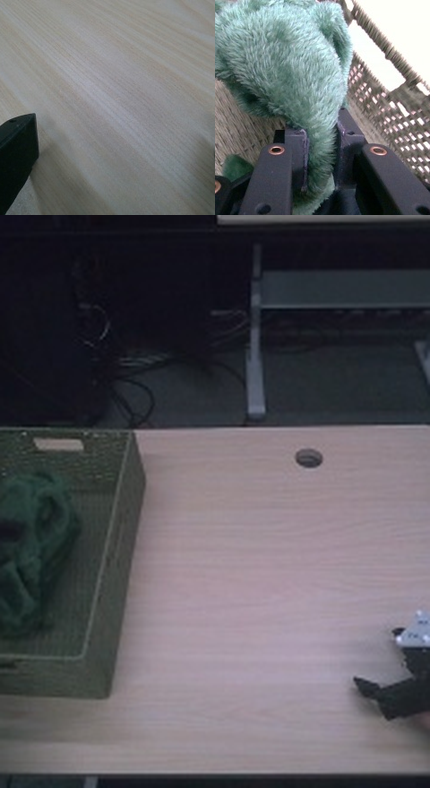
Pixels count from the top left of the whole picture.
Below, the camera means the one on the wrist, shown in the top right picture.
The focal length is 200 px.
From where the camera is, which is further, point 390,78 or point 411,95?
point 390,78

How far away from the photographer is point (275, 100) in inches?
3.19

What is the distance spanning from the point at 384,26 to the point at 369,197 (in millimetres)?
334

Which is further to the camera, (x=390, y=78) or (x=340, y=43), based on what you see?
(x=390, y=78)

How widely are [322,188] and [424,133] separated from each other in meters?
0.156

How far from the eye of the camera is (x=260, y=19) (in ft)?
0.263

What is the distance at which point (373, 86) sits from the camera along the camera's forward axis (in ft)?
0.759

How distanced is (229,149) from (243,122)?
0.121 feet

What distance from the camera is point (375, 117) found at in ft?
0.860

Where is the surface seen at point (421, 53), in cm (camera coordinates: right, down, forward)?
(16.1, -8.9, 34.1)

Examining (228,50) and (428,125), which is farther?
(428,125)

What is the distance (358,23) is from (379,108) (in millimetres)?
103

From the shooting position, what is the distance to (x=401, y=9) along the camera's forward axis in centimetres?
36.4

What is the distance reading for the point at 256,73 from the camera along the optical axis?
7.9cm

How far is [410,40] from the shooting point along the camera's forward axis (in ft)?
1.131

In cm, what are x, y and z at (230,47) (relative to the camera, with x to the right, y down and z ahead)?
(-3.9, -2.6, 7.9)

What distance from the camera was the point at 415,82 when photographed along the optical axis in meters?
0.181

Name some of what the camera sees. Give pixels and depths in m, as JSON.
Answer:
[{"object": "plush", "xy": [288, 67], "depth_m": 0.079}]
